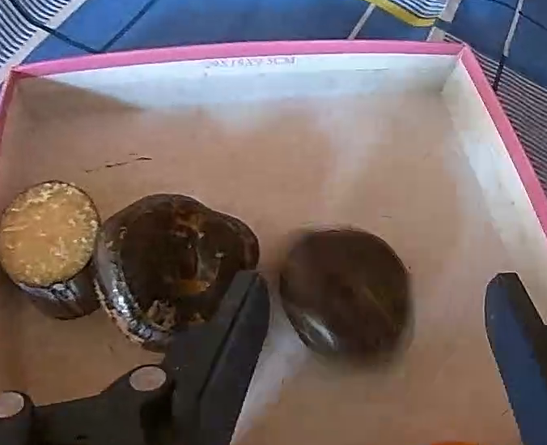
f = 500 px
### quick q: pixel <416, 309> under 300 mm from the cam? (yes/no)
yes

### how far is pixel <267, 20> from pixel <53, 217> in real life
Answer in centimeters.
around 14.2 cm

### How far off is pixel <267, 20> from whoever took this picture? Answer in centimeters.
around 22.5 cm

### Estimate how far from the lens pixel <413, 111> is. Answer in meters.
around 0.202 m

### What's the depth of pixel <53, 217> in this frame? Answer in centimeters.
around 14.1 cm

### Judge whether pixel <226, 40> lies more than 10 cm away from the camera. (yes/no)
yes

